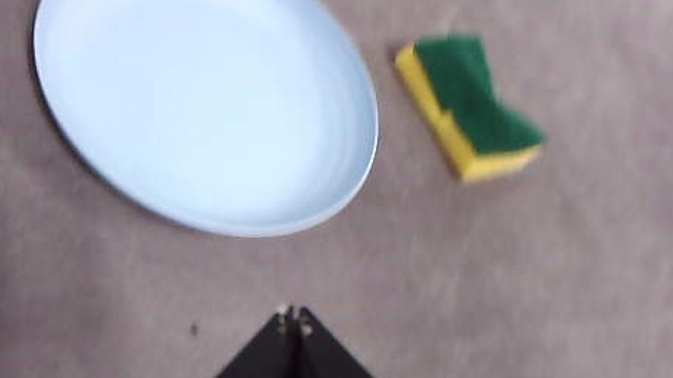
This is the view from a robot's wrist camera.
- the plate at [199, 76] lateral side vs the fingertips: left
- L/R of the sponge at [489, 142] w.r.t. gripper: right
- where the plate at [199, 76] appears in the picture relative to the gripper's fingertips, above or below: above
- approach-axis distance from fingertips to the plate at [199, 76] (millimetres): 275
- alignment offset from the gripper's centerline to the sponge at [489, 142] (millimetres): 128 to the right, 48 down
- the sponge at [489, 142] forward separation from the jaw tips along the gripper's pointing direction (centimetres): 30
